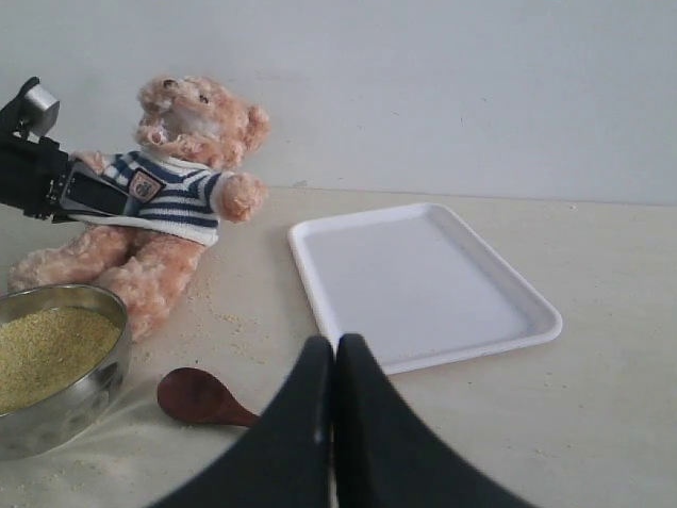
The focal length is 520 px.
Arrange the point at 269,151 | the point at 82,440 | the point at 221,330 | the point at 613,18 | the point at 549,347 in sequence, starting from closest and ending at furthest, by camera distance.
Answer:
the point at 82,440 < the point at 549,347 < the point at 221,330 < the point at 613,18 < the point at 269,151

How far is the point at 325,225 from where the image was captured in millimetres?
608

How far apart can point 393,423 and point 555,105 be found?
1.963ft

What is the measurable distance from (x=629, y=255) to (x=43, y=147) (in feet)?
1.788

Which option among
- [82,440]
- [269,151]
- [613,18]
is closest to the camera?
[82,440]

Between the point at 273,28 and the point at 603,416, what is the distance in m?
0.516

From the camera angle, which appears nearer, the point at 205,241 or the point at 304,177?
the point at 205,241

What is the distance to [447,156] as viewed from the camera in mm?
654

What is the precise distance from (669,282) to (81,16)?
2.370 feet

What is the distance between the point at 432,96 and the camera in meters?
0.617

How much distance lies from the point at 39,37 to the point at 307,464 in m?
0.777

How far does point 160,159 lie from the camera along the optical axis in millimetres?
449

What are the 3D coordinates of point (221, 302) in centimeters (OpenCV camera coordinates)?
(-10.9, 4.6, 49.5)

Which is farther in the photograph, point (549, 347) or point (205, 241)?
point (205, 241)

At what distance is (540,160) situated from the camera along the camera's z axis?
63.4 cm

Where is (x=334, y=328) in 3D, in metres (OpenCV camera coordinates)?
(-0.003, 0.064, 0.451)

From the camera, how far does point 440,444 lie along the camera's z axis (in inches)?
3.02

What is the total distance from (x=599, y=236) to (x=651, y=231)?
0.060 metres

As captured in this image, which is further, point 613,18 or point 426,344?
point 613,18

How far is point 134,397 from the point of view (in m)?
0.397

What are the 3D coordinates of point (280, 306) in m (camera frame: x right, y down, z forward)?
(-0.054, 0.048, 0.486)

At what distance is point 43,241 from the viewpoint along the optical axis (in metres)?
0.611

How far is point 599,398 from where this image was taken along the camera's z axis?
381 millimetres
